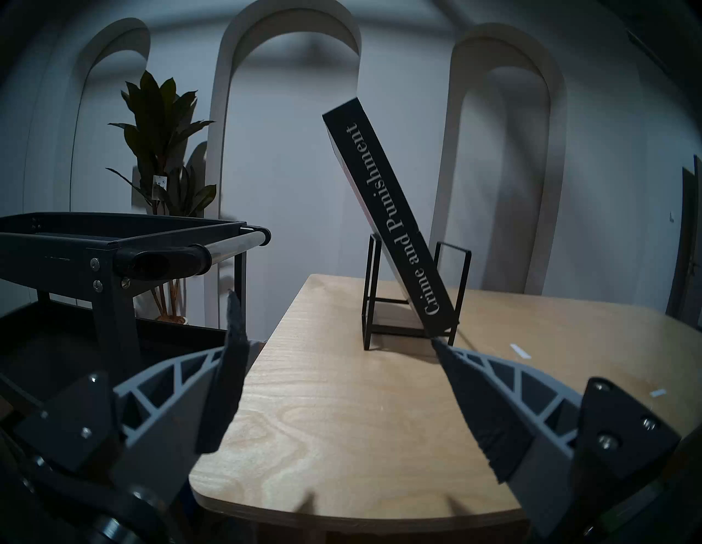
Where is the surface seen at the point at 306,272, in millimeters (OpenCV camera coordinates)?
(-264, 7, 1727)

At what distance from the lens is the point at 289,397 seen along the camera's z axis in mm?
238

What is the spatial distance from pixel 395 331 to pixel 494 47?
2.067 meters

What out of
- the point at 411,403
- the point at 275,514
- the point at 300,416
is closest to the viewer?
the point at 275,514

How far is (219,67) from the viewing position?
4.325 ft

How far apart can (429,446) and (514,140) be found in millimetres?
1962

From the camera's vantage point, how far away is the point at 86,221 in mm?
533

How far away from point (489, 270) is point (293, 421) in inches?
71.61

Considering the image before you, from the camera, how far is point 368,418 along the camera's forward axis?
0.222m

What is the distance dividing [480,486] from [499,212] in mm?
1824

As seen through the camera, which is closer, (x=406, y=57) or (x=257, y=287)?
(x=406, y=57)

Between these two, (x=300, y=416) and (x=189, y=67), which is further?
(x=189, y=67)

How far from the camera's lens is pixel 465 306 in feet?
1.797

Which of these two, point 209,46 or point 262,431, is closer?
point 262,431

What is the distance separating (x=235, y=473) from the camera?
0.514 feet

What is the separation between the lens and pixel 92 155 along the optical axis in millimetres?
1543

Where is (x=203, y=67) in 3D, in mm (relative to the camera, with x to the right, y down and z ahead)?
(-809, -1151, 1289)

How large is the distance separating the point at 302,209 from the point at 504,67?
1.610m

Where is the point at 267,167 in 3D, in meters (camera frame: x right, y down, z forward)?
(-0.489, -0.637, 1.596)

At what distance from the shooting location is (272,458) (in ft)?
0.567

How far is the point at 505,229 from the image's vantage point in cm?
167.4

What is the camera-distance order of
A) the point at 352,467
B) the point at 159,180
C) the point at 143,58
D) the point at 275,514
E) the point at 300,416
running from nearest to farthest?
the point at 275,514, the point at 352,467, the point at 300,416, the point at 159,180, the point at 143,58

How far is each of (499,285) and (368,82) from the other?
1498mm
